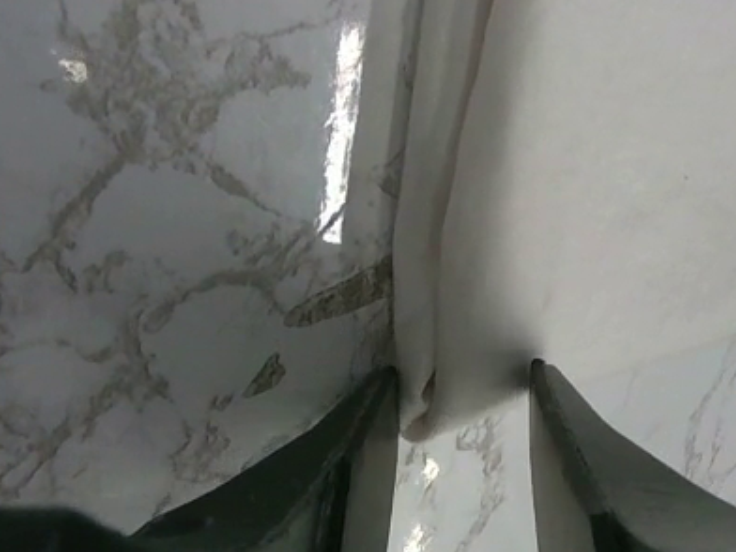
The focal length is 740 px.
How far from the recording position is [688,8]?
0.138 m

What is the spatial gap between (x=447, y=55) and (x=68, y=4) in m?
0.059

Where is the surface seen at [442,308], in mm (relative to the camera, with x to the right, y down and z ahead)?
(14, 6, 138)

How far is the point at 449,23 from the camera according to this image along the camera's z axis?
12.3 centimetres

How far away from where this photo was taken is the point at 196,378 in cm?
12.5

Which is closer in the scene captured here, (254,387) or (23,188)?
(23,188)

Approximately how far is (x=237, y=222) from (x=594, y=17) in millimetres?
70

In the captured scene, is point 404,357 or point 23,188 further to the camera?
point 404,357

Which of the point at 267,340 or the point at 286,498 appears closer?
the point at 286,498

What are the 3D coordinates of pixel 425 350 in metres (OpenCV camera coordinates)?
(0.011, 0.014, 0.143)

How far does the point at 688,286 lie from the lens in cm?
17.6

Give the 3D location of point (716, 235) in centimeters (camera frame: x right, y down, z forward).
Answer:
(8.7, -1.0, 17.5)

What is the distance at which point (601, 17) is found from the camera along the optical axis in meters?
0.127

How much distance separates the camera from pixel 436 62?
12.6cm

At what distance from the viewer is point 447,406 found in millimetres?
146

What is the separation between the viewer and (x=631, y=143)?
144 millimetres

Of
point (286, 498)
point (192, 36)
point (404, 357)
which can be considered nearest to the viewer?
point (286, 498)

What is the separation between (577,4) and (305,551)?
10.0 centimetres

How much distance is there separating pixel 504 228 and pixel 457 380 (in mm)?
32

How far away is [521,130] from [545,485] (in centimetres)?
6.0

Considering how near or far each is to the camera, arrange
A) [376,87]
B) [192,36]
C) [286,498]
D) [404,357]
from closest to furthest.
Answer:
[286,498] < [192,36] < [376,87] < [404,357]

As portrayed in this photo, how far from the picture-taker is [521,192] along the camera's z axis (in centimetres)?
13.2

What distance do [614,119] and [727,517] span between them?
0.287 feet
